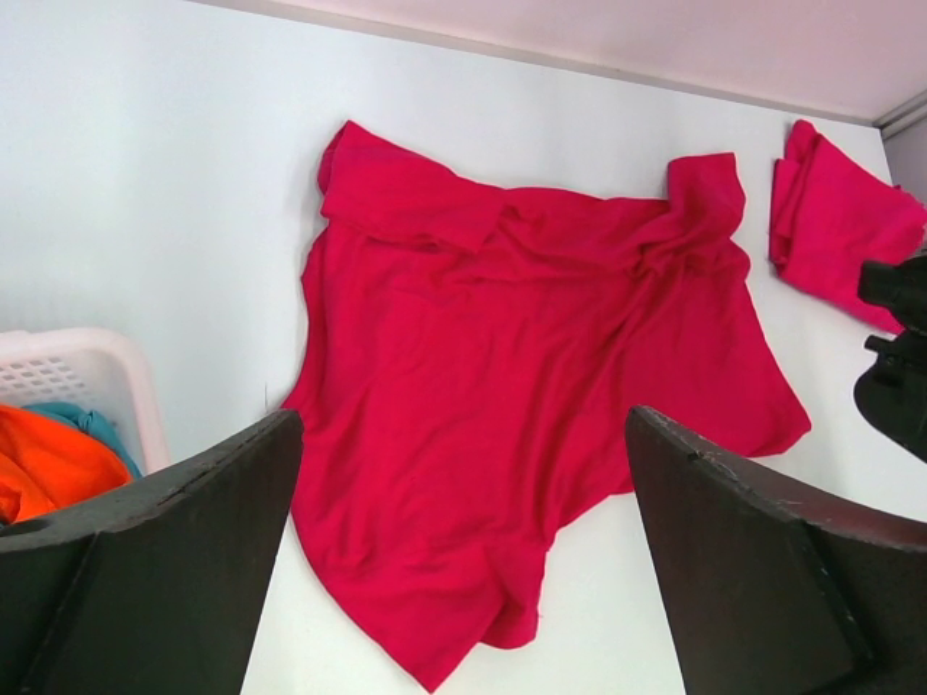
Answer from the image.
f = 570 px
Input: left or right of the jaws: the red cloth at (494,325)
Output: Relative to my fingers, the red cloth at (494,325) is on my right.
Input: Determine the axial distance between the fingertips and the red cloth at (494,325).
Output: To be level with the red cloth at (494,325), the gripper must still advance 29.2 cm.
